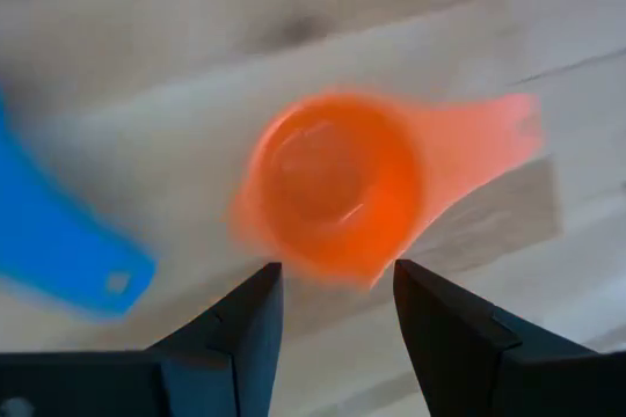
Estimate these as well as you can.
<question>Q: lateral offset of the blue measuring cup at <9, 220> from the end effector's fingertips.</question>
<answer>0.13 metres to the left</answer>
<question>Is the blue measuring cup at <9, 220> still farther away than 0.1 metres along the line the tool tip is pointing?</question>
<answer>No</answer>
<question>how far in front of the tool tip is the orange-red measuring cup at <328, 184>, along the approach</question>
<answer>0.11 metres</answer>
